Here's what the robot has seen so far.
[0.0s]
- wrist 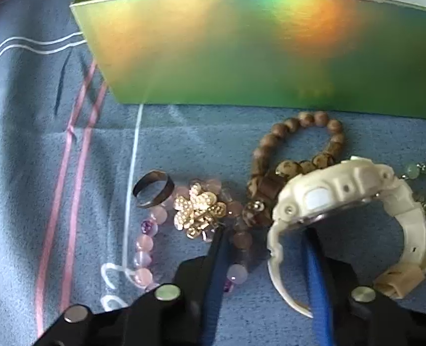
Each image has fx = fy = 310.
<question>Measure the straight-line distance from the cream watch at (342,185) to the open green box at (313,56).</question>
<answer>It comes to 0.061 m.</answer>
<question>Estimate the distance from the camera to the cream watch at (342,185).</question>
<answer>I'd say 0.093 m.</answer>
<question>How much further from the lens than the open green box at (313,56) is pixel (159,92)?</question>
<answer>0.039 m farther.</answer>
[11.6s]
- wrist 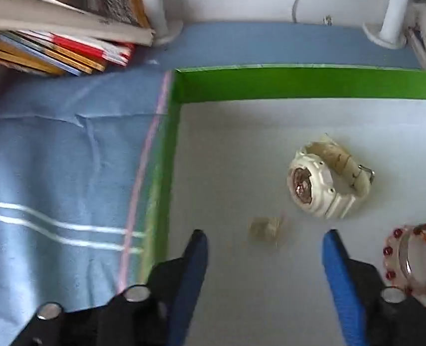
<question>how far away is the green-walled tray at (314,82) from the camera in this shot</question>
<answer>The depth is 0.228 m.</answer>
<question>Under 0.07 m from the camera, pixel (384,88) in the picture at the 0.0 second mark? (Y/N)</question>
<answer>N</answer>
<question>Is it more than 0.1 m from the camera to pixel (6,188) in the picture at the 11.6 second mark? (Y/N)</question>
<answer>Y</answer>
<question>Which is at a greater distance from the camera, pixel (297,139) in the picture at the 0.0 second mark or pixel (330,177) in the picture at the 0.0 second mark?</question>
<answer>It's pixel (297,139) in the picture at the 0.0 second mark.</answer>
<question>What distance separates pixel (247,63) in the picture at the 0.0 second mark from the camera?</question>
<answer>About 0.130 m from the camera.</answer>
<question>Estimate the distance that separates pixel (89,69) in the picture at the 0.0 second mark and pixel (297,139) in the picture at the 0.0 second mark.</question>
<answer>Roughly 0.151 m.</answer>
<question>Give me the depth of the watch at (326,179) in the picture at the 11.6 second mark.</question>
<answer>Its depth is about 0.195 m.</answer>
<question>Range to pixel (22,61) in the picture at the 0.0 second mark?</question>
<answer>Approximately 0.215 m.</answer>
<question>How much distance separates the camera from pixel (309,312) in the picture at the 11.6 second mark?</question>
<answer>That's 0.181 m.</answer>
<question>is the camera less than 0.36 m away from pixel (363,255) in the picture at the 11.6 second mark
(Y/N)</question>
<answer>Y</answer>
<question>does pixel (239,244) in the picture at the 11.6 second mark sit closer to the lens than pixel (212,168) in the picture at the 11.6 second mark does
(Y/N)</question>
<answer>Y</answer>
